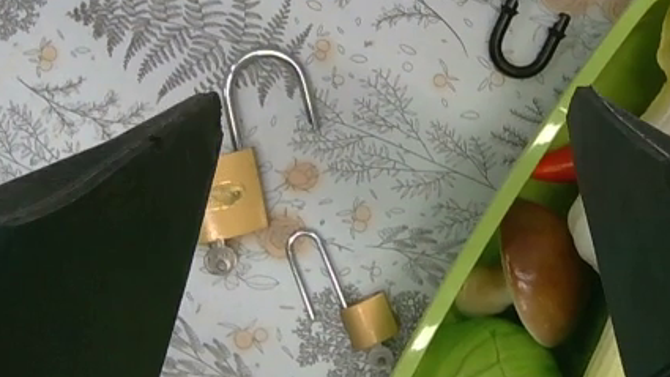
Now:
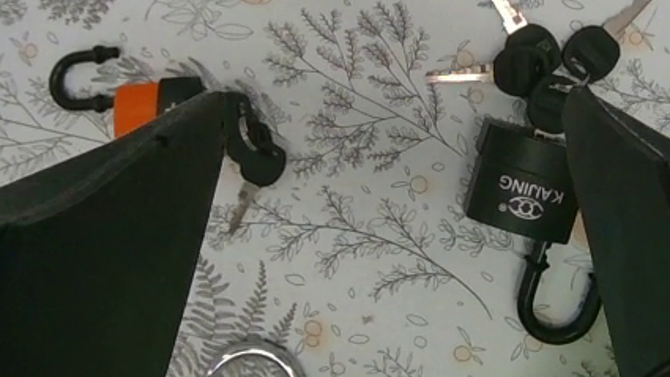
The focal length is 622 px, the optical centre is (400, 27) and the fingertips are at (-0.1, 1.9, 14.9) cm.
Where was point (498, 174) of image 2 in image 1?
out of view
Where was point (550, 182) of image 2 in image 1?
out of view
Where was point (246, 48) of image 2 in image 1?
out of view
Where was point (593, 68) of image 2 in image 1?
out of view
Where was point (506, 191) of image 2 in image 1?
out of view
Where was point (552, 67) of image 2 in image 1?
out of view
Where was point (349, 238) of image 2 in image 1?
out of view
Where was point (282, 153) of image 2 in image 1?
out of view
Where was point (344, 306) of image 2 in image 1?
[350, 31]
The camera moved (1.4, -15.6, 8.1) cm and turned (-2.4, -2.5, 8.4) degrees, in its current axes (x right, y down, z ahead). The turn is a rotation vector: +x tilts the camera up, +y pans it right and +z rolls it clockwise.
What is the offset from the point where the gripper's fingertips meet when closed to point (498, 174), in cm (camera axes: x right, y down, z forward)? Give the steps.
Same point in image 1: out of view, so can't triangulate
Estimated depth ≈ 29.5 cm
Right of the camera = (x − centre x) × depth ÷ focal length = (498 − 400) × 29.5 ÷ 622 = 4.6 cm
Down from the camera = (y − centre y) × depth ÷ focal length = (174 − 27) × 29.5 ÷ 622 = 7.0 cm
Offset = (right, down, depth) − fingertips = (4.6, 7.0, 29.5) − (-0.1, 1.9, 14.9) = (4.7, 5.1, 14.6) cm
Between the fingers? no
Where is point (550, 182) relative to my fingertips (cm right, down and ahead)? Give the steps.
Same point in image 1: out of view, so can't triangulate
Estimated depth ≈ 29.4 cm
Right of the camera = (x − centre x) × depth ÷ focal length = (550 − 400) × 29.4 ÷ 622 = 7.1 cm
Down from the camera = (y − centre y) × depth ÷ focal length = (182 − 27) × 29.4 ÷ 622 = 7.3 cm
Offset = (right, down, depth) − fingertips = (7.1, 7.3, 29.4) − (-0.1, 1.9, 14.9) = (7.2, 5.4, 14.5) cm
Between the fingers? no
